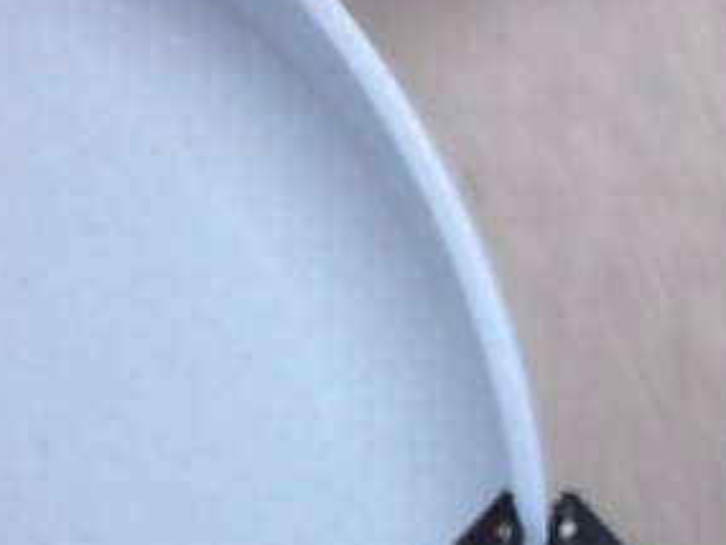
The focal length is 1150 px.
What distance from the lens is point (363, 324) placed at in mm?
154

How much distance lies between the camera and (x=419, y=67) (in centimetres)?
59.3

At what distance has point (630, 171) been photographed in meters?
0.488

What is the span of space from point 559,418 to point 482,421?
0.942ft

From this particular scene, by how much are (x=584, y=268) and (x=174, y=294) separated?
32.1 centimetres

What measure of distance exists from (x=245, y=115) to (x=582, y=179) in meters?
0.359

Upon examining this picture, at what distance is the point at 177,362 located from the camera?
6.61 inches

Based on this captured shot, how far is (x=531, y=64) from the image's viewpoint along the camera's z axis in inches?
21.94

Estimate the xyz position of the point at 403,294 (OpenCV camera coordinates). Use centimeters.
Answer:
(0.5, 0.3, 15.1)

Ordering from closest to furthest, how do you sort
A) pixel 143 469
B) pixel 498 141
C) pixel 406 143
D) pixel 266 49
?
pixel 406 143
pixel 266 49
pixel 143 469
pixel 498 141

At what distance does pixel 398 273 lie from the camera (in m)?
0.150

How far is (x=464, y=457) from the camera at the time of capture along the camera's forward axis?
0.491ft

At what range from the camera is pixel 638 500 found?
1.288ft

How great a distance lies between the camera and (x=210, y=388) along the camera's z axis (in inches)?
6.54

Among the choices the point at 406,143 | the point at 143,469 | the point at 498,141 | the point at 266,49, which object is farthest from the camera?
the point at 498,141

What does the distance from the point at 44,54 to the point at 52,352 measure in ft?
0.139

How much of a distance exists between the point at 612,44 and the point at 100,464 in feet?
1.381

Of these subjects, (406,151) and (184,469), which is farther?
(184,469)

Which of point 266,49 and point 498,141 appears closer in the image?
point 266,49

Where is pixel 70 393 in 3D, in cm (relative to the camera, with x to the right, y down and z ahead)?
(-4.2, 1.8, 17.6)

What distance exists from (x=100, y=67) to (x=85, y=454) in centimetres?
5.6

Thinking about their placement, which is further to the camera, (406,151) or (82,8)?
(82,8)

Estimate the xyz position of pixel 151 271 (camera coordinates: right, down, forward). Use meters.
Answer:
(-0.029, 0.000, 0.167)
